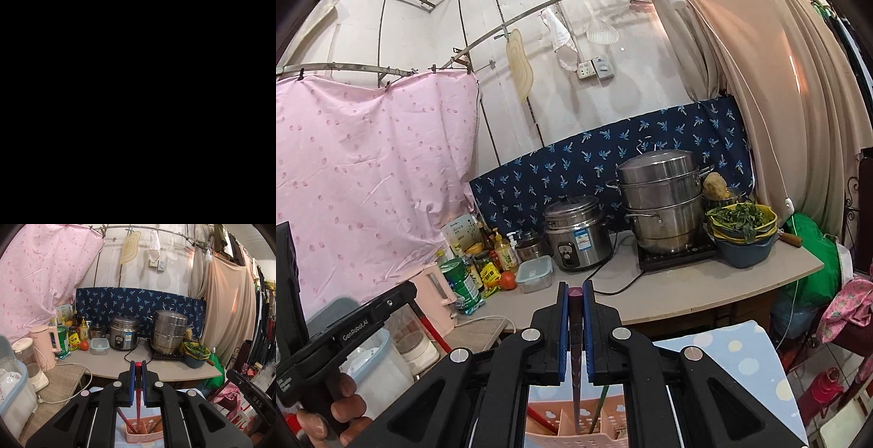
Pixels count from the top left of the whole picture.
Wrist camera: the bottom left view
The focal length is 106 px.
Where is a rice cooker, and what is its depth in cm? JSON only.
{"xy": [124, 335], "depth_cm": 81.7}
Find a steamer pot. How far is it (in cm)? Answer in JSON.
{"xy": [168, 332], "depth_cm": 74.5}
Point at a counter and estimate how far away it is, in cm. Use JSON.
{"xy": [110, 363], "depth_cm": 69.0}
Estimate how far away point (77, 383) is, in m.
0.43
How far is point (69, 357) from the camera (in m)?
0.65
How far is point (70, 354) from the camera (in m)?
0.68
